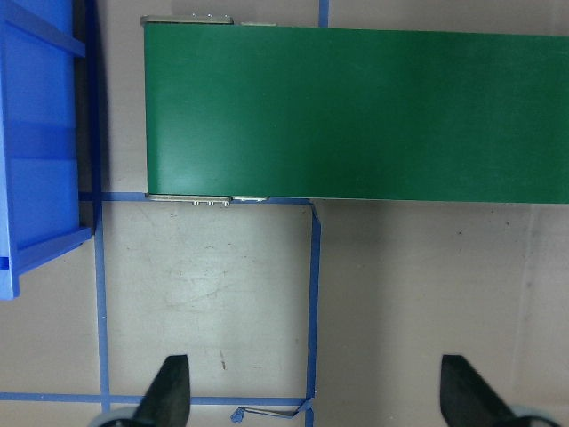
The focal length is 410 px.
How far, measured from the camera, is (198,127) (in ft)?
1.223

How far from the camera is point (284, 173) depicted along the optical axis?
37.9 centimetres

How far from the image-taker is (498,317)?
0.476 meters

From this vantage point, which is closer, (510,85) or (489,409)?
(489,409)

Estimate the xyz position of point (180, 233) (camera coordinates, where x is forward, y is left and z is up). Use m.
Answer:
(0.457, 0.118, -0.020)

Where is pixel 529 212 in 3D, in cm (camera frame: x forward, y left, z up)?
(45.9, -27.0, 0.3)

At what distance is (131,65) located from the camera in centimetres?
43.0

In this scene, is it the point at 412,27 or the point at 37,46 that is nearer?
the point at 37,46

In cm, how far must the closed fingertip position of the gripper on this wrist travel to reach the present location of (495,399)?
6.5

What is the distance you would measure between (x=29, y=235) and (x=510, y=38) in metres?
0.456

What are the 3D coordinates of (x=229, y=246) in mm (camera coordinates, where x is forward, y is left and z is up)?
(460, 64, -35)

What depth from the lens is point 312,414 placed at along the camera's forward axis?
1.607ft

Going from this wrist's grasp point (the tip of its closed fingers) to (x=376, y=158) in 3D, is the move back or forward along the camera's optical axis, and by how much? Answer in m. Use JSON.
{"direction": "forward", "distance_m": 0.218}

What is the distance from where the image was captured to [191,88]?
0.368m

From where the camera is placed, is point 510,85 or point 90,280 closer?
point 510,85

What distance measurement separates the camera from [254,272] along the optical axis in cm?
46.5

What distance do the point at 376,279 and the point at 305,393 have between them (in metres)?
0.160

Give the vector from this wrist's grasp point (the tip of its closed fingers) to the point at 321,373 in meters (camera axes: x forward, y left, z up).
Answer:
(0.322, -0.028, -0.127)

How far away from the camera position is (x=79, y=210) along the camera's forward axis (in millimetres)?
451

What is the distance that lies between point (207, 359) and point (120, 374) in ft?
0.340

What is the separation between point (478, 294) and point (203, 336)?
320 millimetres

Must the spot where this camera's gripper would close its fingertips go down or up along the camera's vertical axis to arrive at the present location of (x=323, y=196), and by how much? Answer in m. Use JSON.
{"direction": "up", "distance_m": 0.075}

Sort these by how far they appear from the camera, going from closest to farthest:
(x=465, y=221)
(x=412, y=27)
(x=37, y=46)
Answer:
1. (x=37, y=46)
2. (x=412, y=27)
3. (x=465, y=221)

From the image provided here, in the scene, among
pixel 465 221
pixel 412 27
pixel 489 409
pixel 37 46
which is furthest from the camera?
pixel 465 221

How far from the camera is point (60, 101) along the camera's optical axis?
0.399 m

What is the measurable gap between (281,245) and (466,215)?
20.8 centimetres

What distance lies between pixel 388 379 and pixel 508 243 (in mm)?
209
